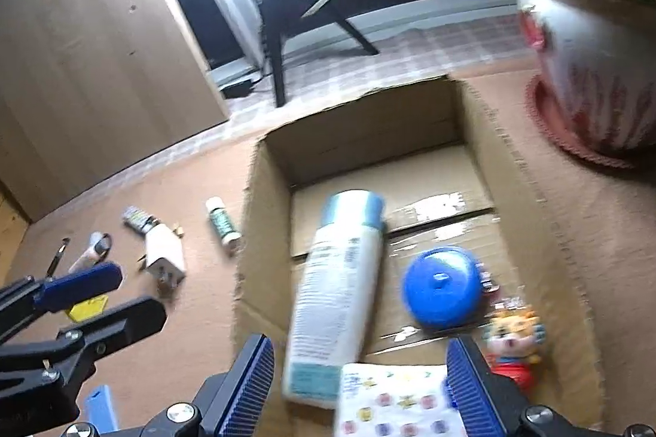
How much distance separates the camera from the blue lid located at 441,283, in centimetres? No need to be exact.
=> 21 cm
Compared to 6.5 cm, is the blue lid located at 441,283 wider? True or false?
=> False
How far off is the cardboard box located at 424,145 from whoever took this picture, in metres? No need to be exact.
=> 0.30 m
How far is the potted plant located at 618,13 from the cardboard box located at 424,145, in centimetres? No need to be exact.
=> 19 cm
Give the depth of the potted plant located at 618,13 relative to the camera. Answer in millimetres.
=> 135 mm
